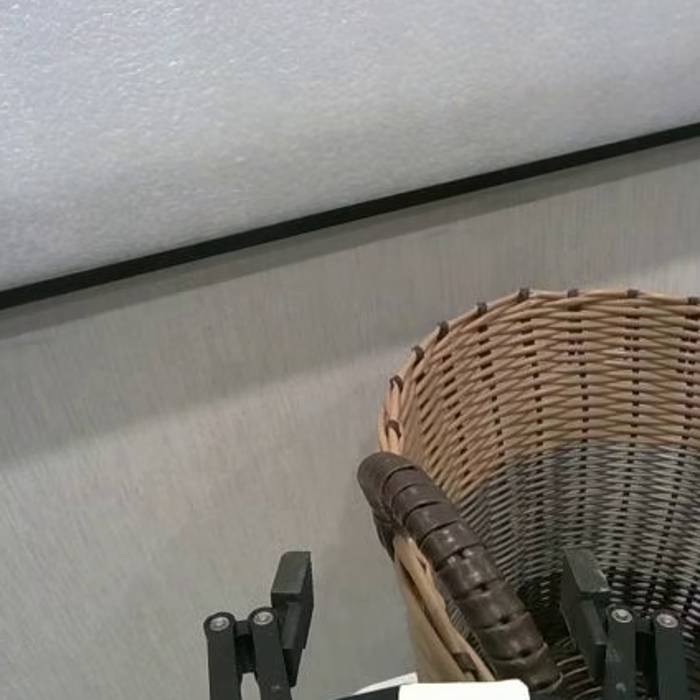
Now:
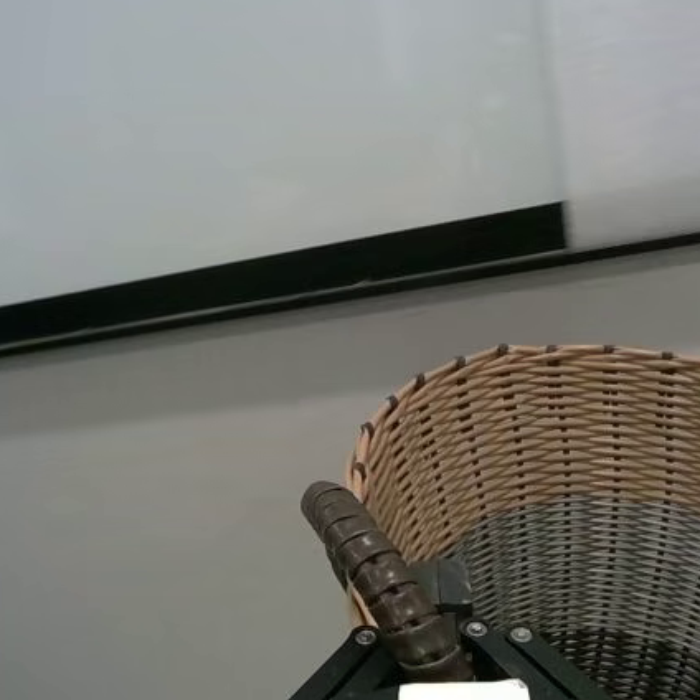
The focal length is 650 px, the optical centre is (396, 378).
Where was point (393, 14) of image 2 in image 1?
out of view
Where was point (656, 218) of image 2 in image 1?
out of view
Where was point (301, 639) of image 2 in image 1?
[281, 512]
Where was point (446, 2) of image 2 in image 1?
out of view
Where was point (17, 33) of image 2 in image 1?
out of view
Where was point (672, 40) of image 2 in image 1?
out of view
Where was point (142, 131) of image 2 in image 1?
out of view
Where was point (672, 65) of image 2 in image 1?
out of view
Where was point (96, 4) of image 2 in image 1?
out of view
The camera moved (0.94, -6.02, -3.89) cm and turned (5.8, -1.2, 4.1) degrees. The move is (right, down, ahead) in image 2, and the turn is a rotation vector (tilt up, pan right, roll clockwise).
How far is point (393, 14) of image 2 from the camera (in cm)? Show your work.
Same point in image 1: out of view, so can't triangulate
Estimated depth ≈ 43.1 cm
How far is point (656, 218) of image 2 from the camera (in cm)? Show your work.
Same point in image 1: out of view, so can't triangulate
Estimated depth ≈ 56.3 cm
